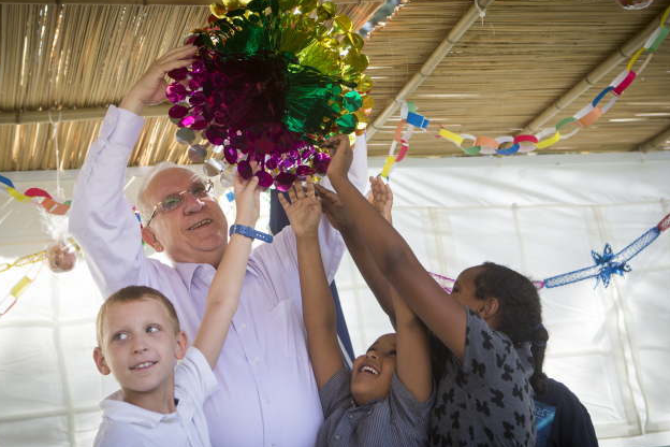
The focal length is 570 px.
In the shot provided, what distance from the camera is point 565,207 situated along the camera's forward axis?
4833mm

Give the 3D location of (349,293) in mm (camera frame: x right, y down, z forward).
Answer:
(108, 519, 4240)

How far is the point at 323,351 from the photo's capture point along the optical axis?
169 cm

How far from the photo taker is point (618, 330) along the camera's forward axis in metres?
4.70

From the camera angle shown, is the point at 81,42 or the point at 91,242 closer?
the point at 91,242

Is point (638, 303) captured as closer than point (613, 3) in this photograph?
No

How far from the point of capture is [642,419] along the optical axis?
4553 millimetres

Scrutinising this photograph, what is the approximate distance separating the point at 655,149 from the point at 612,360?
192 centimetres

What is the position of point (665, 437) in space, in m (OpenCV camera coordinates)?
(2.63, 1.70, 4.54)

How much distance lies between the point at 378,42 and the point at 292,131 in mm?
2038

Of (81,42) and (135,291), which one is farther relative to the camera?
(81,42)

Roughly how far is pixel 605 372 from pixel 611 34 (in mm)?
2625

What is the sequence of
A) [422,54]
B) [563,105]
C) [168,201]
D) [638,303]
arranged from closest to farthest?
[168,201], [422,54], [563,105], [638,303]

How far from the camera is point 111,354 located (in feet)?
4.28

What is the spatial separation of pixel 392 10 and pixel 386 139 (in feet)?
4.50

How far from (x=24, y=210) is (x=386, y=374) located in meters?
3.00

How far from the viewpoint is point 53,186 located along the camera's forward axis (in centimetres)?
368

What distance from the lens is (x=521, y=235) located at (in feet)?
15.4

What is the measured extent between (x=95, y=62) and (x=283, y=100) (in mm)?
2050

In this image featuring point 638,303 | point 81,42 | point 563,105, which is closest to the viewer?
point 81,42

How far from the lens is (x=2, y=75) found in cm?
296

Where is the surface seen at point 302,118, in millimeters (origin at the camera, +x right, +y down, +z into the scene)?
(-80, -257, 1407)

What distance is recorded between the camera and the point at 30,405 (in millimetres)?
3441
